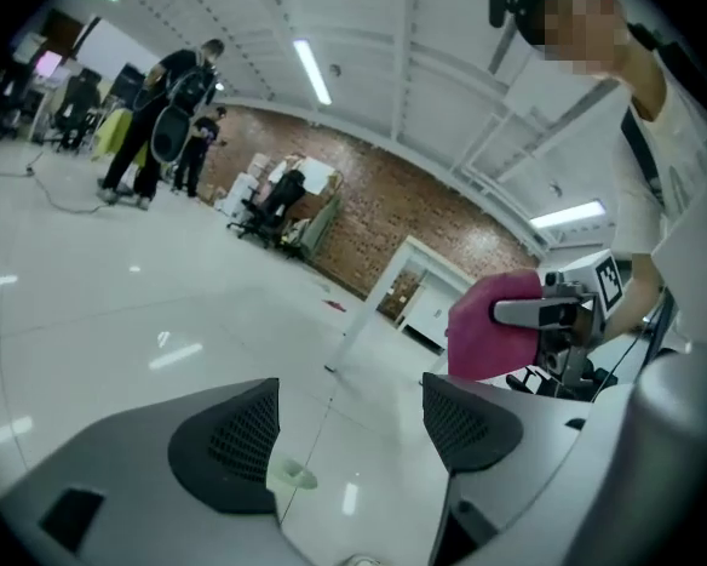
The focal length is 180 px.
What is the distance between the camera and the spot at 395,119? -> 2.22 metres
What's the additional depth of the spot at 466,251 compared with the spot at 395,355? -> 1.19 metres
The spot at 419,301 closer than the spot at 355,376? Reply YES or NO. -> NO
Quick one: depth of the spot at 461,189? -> 2.66 metres
